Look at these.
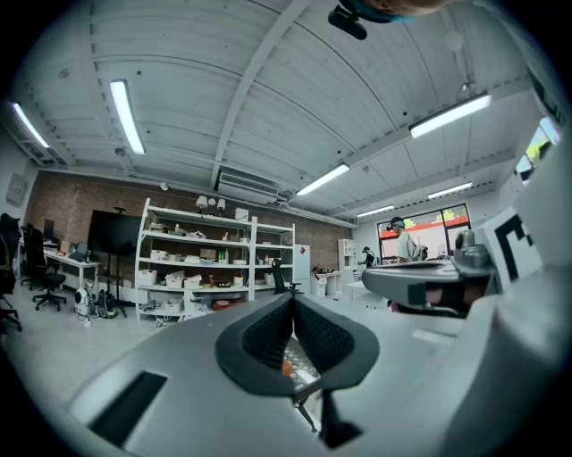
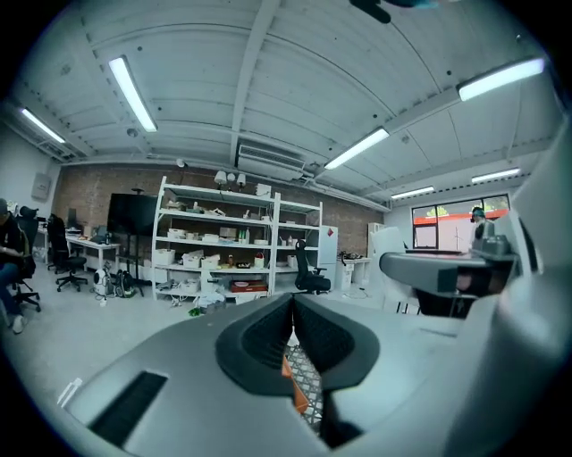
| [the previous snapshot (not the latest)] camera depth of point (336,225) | 5.1 metres |
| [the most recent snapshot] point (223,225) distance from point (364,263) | 3.6 metres |
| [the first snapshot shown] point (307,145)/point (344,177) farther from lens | Point (344,177) |
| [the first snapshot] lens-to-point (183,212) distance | 1.9 metres |
